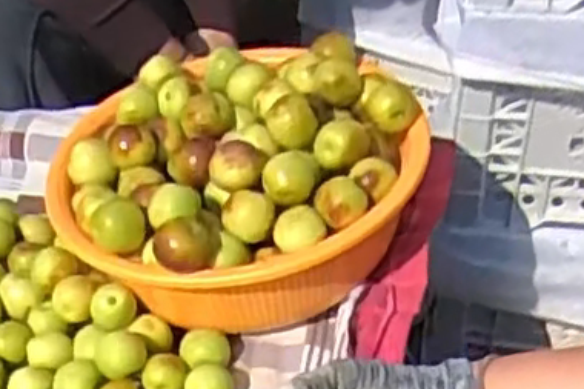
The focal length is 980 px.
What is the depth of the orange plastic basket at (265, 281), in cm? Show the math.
Opposite edges: (44, 205), (400, 226)
Actual size ≈ 25.2 cm
Apparent size = sqrt((400 - 44)^2 + (226 - 205)^2) = 357 px
Distance = focal length * actual size / apparent size = 980 * 25.2 / 357 = 69.2 cm
